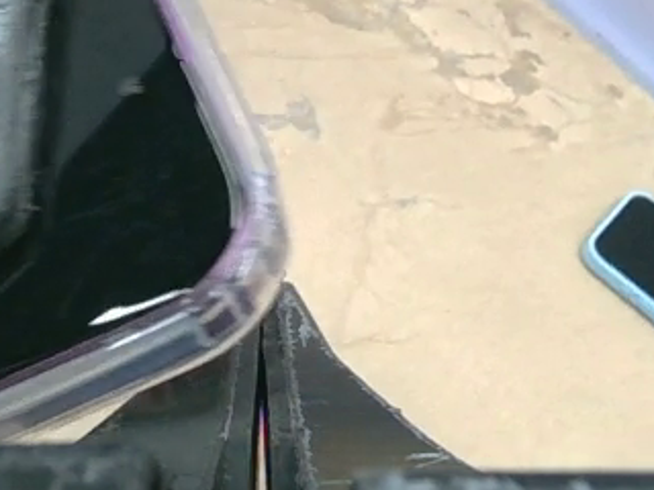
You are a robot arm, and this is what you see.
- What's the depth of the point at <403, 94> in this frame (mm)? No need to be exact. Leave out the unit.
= 583
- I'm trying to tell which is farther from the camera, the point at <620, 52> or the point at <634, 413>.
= point at <620, 52>
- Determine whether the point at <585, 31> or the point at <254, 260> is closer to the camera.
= point at <254, 260>
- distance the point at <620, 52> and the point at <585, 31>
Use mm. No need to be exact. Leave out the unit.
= 30
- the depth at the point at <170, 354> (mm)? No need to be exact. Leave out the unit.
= 85
